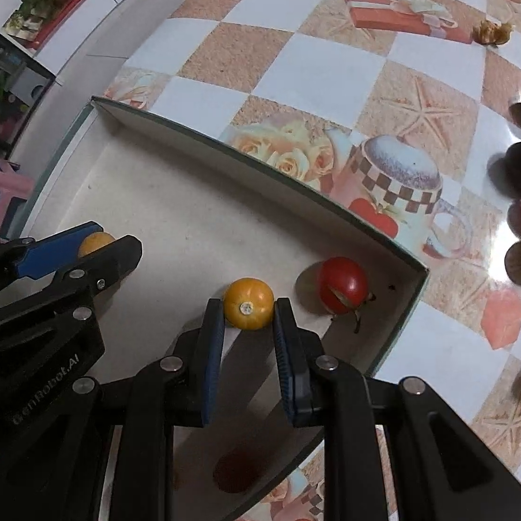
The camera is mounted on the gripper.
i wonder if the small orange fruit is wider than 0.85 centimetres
Yep
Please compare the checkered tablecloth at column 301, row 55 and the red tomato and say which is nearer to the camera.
The red tomato
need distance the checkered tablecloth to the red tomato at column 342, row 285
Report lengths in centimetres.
14.7 centimetres
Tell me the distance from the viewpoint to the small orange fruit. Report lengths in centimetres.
11.5 centimetres
